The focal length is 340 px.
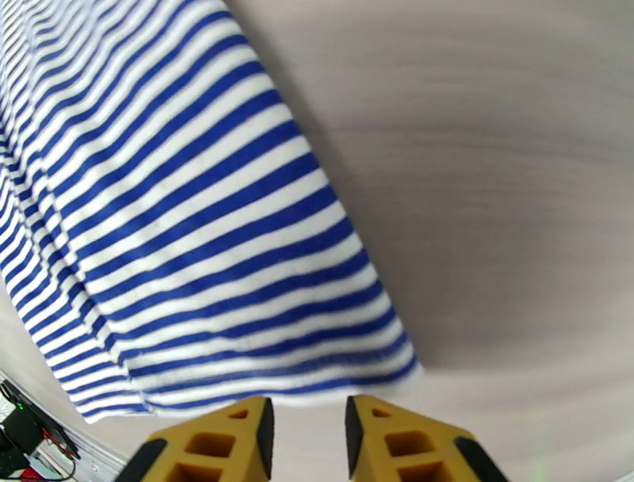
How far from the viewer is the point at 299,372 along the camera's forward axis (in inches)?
4.14

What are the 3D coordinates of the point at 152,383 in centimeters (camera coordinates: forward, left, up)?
(12.1, 7.1, -6.0)

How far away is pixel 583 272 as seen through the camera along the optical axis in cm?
7.6

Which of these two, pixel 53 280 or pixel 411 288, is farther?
pixel 53 280

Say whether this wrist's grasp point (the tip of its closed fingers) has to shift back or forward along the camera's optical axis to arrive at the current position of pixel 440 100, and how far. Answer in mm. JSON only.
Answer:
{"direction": "back", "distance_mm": 18}

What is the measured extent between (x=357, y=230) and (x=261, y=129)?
3.7 cm

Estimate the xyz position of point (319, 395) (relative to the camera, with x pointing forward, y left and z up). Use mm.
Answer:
(107, -1, -52)

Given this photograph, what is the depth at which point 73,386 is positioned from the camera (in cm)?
14.8

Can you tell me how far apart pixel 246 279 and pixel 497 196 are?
7.4 cm

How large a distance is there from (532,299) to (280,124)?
8.8 centimetres

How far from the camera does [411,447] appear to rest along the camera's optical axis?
0.230 feet

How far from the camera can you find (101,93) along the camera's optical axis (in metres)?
0.088

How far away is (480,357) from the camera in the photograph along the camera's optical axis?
0.094 metres

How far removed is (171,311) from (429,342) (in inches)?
3.45

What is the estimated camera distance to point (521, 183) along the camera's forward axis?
0.242ft

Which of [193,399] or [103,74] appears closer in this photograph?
[103,74]

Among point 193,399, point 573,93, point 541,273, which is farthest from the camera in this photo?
point 193,399

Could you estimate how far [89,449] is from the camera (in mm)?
246

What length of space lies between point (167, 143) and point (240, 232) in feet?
0.116

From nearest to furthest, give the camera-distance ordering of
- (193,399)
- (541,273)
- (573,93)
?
1. (573,93)
2. (541,273)
3. (193,399)

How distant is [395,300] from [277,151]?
0.053m

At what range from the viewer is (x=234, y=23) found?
0.073m

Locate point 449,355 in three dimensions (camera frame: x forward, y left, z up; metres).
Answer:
(0.096, -0.043, -0.036)

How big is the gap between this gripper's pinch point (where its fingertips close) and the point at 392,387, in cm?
2.6

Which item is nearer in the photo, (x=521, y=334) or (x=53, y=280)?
(x=521, y=334)

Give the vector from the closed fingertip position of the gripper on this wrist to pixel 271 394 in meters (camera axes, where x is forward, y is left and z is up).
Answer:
(0.021, 0.018, -0.005)

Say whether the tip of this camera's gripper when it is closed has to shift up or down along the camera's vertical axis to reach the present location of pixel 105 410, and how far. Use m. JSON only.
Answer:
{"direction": "down", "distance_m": 0.051}
